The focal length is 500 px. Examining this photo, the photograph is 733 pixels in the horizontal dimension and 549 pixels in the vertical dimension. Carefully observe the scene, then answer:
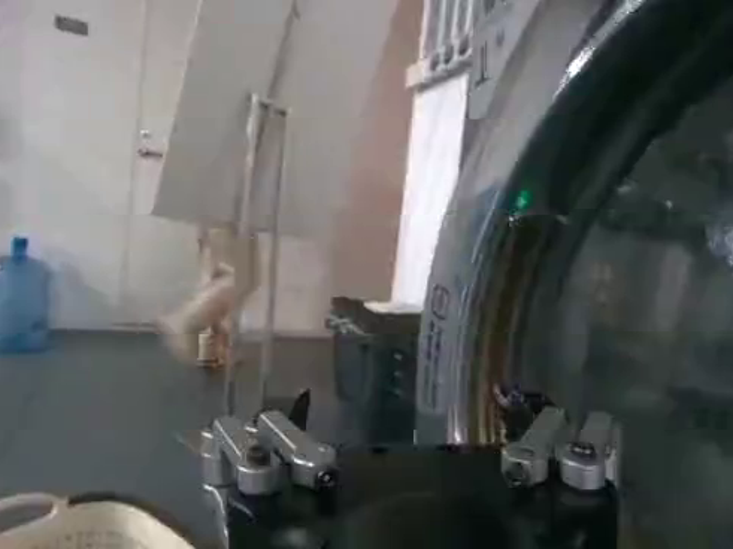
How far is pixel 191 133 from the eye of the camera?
51.49 inches

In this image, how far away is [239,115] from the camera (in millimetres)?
1368

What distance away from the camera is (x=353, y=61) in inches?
59.65

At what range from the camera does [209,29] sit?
123.5 cm

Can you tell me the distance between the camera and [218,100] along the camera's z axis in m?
1.315

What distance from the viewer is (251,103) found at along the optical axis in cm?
137.2

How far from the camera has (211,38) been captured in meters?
1.245

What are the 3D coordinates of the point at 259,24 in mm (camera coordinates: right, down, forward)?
(-279, -650, 1304)

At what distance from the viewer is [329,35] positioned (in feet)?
4.721

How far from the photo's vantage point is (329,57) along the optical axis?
4.802 feet
